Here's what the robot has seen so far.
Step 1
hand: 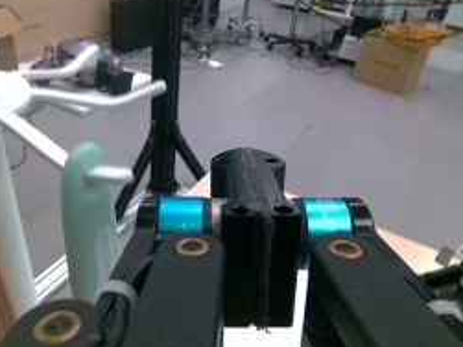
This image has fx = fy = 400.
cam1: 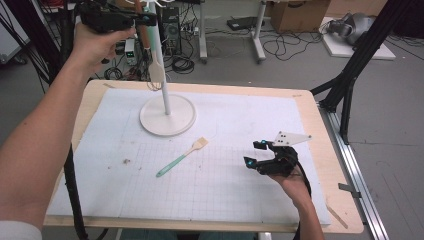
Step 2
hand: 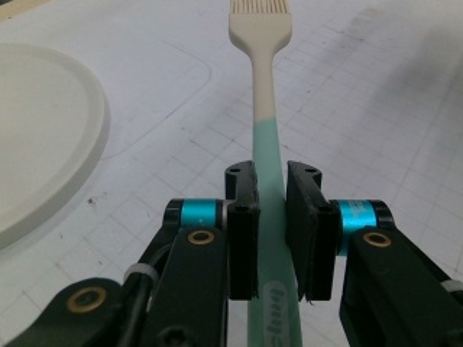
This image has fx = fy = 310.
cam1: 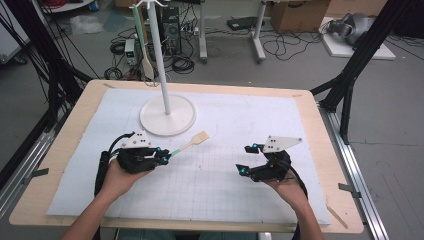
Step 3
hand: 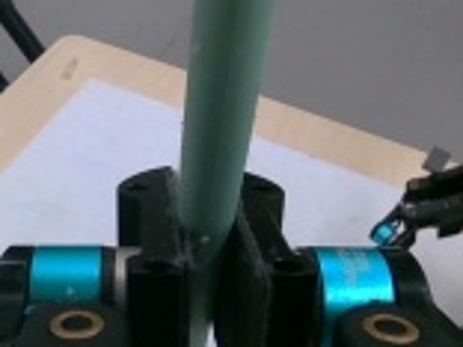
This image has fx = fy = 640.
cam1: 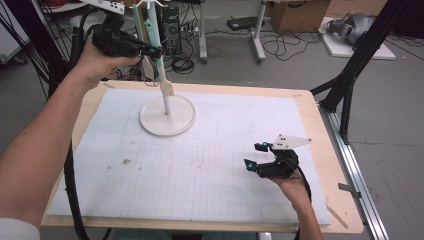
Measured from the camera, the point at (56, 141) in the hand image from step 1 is 1.96 m away.
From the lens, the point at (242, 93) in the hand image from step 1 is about 2.73 m away.
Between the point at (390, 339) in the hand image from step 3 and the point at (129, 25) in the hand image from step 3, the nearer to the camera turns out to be the point at (390, 339) in the hand image from step 3.
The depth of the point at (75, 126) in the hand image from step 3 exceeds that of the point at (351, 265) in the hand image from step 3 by 0.55 m.
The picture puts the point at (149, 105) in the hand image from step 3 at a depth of 0.68 m.
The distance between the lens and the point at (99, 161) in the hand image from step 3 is 0.60 m.
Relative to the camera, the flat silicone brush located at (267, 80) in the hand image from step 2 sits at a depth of 0.12 m.
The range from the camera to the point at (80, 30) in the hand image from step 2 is 0.32 m.
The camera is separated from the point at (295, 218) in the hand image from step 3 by 0.61 m.
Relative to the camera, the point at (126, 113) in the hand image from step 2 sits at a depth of 0.25 m.
